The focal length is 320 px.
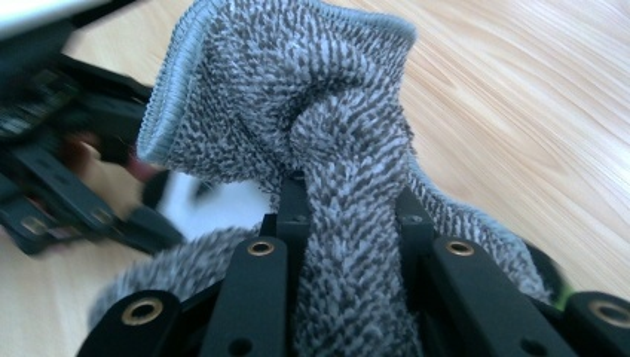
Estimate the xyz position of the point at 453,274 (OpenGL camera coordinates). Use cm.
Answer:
(2.7, -1.9, -6.2)

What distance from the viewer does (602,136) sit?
223 millimetres

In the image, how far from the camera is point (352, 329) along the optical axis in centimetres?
6.6

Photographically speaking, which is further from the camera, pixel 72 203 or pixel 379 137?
pixel 72 203

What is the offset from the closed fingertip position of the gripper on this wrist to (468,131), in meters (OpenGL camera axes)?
(0.105, 0.041, -0.125)

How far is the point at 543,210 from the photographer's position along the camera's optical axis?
0.205 m

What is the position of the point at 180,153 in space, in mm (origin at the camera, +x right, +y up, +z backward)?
(-38, 7, -92)

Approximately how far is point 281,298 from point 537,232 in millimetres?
203

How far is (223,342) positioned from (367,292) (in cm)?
3.2

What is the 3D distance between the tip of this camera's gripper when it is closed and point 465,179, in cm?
14.4

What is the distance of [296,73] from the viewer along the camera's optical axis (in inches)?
3.14

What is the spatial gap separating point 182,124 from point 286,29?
0.038 metres

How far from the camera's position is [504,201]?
8.27 inches

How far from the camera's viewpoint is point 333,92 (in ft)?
0.269

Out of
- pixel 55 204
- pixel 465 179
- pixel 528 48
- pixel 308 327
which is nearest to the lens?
pixel 308 327

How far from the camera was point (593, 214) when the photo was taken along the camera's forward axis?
200mm

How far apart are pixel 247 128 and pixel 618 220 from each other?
23.3cm

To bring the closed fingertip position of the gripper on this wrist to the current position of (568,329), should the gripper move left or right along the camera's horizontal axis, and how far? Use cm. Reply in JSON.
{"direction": "right", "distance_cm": 3.6}

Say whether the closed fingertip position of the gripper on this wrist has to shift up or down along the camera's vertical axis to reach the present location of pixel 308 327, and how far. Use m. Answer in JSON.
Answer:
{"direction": "down", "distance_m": 0.026}

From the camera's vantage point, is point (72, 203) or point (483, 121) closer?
point (72, 203)

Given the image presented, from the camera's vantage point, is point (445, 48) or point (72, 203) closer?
point (72, 203)

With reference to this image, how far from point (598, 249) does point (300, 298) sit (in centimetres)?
20.9

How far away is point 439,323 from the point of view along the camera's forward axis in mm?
64

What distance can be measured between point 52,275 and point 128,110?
13.8 centimetres

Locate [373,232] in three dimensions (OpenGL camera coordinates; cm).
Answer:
(1.4, -1.2, -7.4)

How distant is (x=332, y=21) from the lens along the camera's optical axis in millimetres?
89

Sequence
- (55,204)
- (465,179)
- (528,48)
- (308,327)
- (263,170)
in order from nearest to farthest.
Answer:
(308,327) → (263,170) → (55,204) → (465,179) → (528,48)
